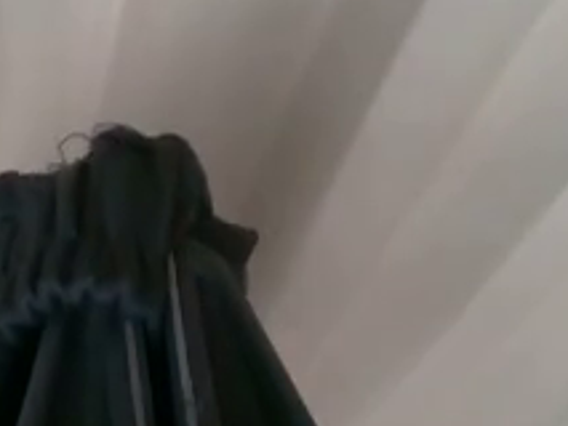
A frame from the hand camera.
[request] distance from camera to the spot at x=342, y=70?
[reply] 0.838 metres
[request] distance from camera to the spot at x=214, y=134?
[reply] 0.911 metres
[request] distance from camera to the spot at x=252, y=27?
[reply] 0.815 metres
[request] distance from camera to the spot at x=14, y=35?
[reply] 0.879 metres
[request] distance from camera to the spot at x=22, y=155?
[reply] 1.008 metres
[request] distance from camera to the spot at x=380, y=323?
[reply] 1.075 metres
